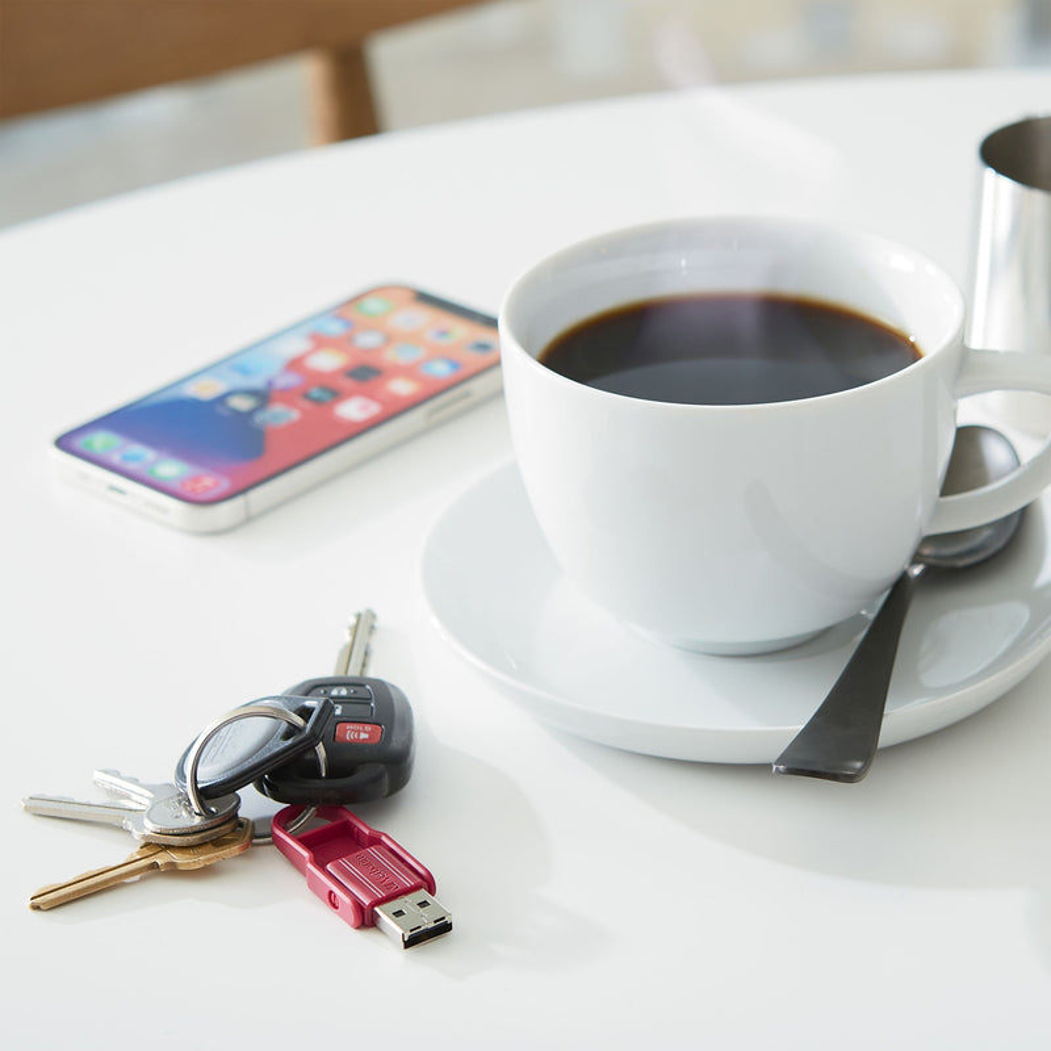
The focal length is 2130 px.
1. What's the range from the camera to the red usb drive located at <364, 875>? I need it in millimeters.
About 448 mm from the camera.
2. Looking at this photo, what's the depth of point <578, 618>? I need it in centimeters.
It's roughly 53 cm from the lens.
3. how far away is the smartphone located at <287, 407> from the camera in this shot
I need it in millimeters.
Roughly 629 mm.
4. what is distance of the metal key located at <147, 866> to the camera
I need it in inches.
That's 18 in.
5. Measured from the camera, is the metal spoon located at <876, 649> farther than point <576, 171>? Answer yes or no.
no
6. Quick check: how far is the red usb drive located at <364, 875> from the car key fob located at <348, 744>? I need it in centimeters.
Close to 3 cm.
